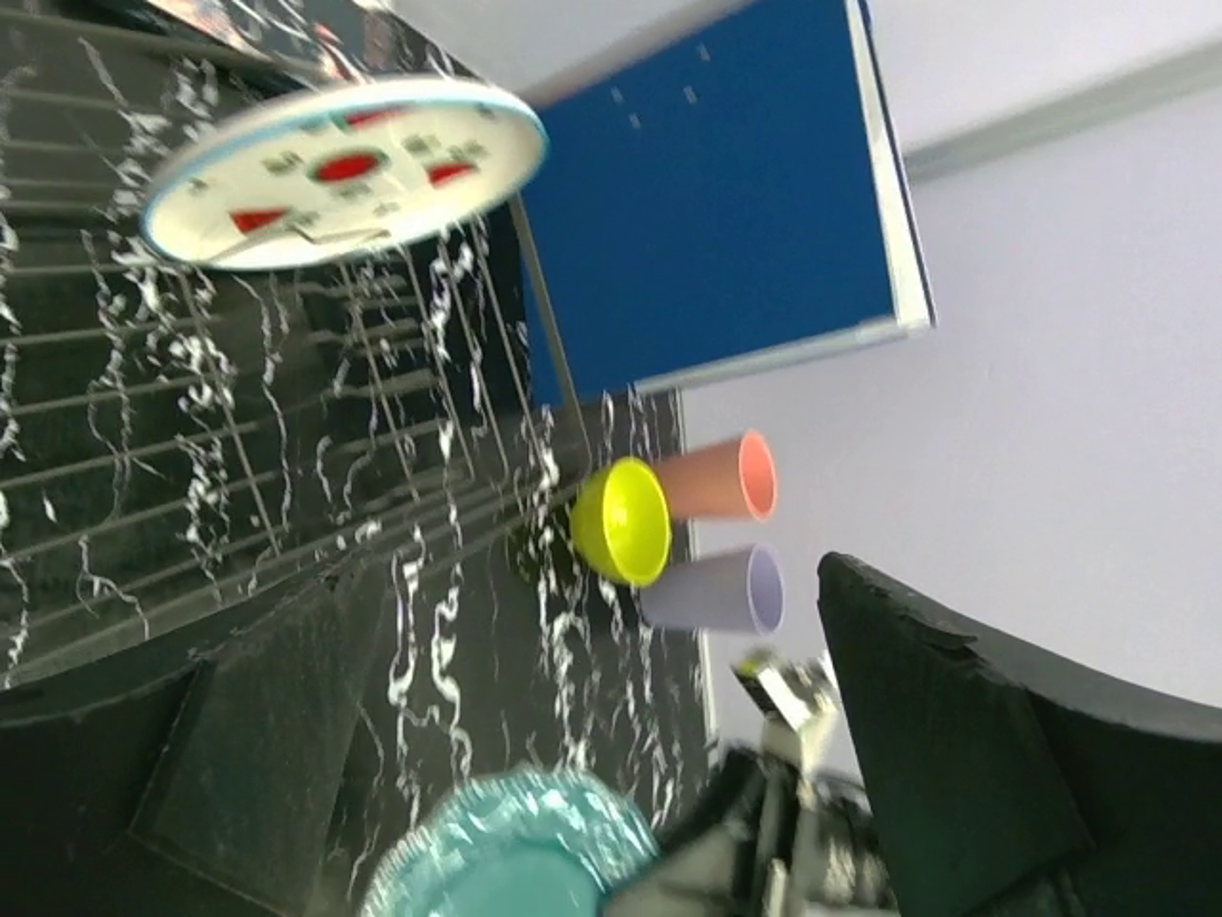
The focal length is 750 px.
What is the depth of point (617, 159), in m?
0.63
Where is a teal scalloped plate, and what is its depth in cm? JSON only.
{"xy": [524, 841], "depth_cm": 39.0}
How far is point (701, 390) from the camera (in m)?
0.97
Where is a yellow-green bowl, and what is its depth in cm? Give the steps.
Position in the image: (621, 516)
Opposite edges: (621, 459), (621, 581)
Apparent size = 581 − 459 = 122 px
Real size ≈ 11.0 cm
Depth = focal length × real size / apparent size = 750 × 11.0 / 122 = 67.6 cm
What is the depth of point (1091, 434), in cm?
74.4
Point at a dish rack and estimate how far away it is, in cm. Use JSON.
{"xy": [218, 434], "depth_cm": 42.0}
